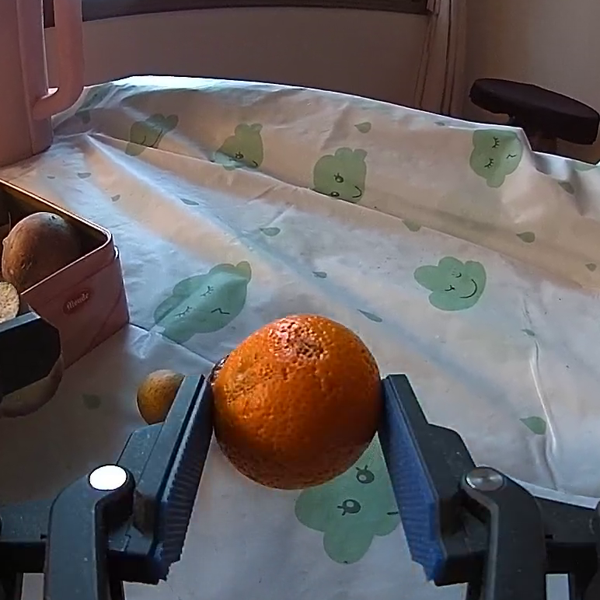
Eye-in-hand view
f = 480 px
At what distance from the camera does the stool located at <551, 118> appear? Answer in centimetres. Approximately 164.5 cm.
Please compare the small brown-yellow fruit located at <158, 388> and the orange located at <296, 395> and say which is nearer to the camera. The orange.
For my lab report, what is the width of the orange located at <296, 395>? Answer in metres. Approximately 0.043 m.
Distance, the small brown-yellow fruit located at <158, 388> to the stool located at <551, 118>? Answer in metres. Approximately 1.936 m.
